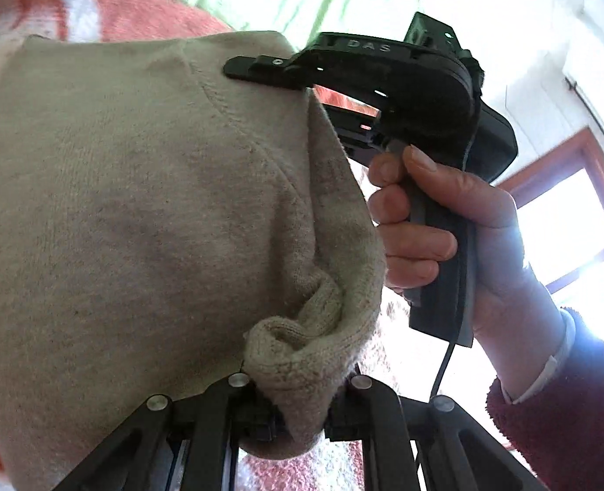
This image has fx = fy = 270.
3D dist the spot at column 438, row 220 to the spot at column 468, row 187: 24 mm
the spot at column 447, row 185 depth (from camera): 111 mm
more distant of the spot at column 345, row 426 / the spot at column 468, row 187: The spot at column 468, row 187
